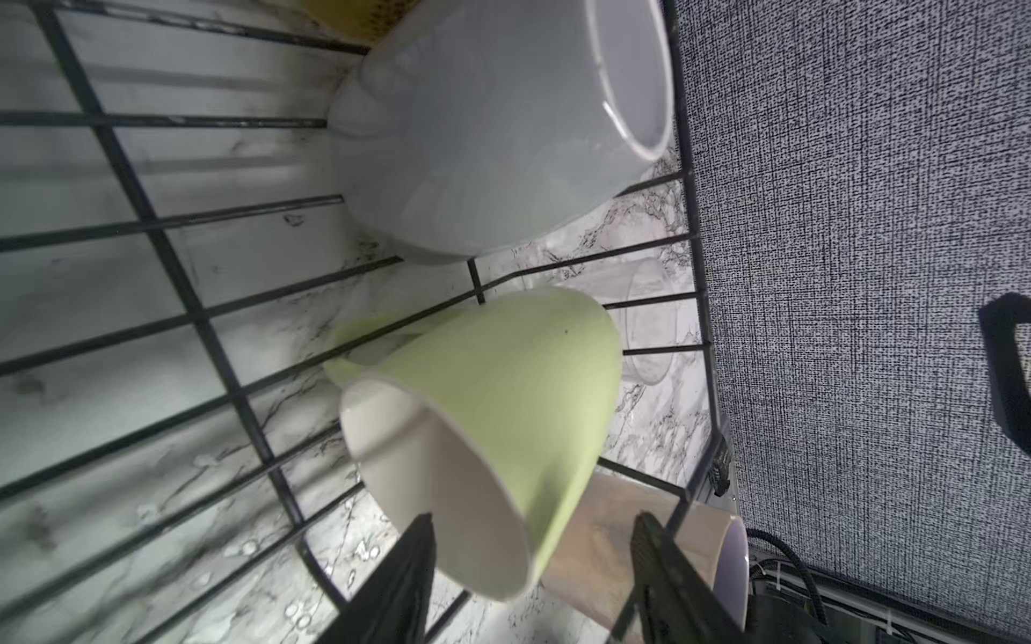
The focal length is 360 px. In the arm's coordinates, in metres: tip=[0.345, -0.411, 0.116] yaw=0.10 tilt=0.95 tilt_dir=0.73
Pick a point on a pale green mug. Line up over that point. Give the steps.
Pale green mug: pixel (503, 401)
Going straight down, the gripper lands at: (526, 539)
Error right in the picture ~ 0.000 m
Error up in the picture ~ 0.032 m
Picture right, in the arm's axes = (cos(yaw), sin(yaw)) = (cos(0.10), sin(0.10)) = (0.995, 0.100)
Picture up, in the arm's axes = (-sin(yaw), cos(yaw)) = (-0.100, 0.995)
Move = error right * picture right + error up * picture up = 0.000 * (0.995, 0.100) + 0.032 * (-0.100, 0.995) = (-0.003, 0.032) m
Goal = tip + move = (0.345, -0.411) + (-0.003, 0.032) = (0.342, -0.379) m
Distance to move = sqrt((-0.003)**2 + 0.032**2) = 0.032 m
Lined up before the move (within 0.02 m)? 0.032 >= 0.02, so no
